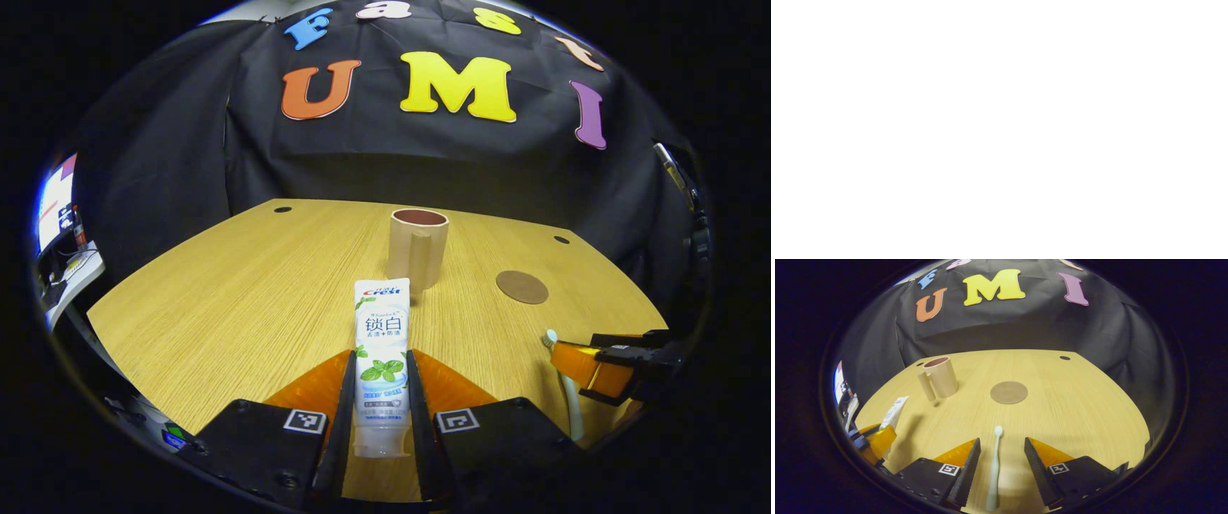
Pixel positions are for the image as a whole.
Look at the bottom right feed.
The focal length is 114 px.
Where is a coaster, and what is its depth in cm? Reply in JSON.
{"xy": [1008, 392], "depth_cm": 28.0}
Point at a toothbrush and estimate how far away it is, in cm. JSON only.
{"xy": [995, 460], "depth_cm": 13.4}
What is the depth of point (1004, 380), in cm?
33.3
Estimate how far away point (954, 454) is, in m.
0.10
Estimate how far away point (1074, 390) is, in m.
0.27
